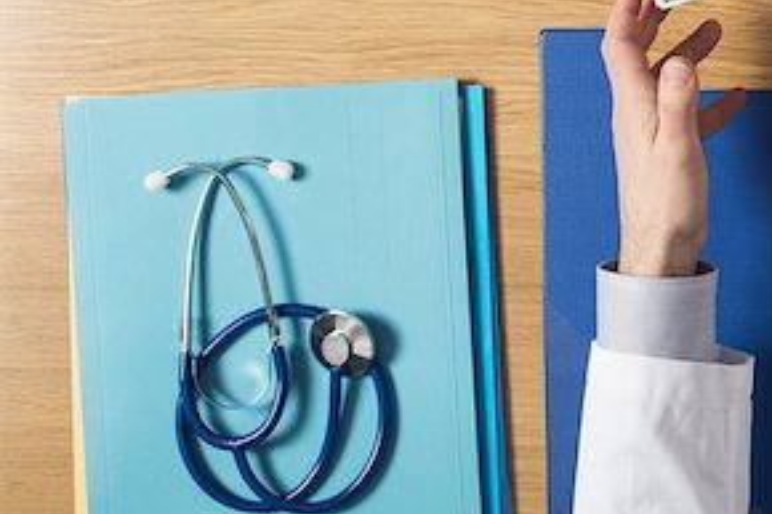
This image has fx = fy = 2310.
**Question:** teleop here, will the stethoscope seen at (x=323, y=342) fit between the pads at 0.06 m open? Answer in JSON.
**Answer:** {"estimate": false}

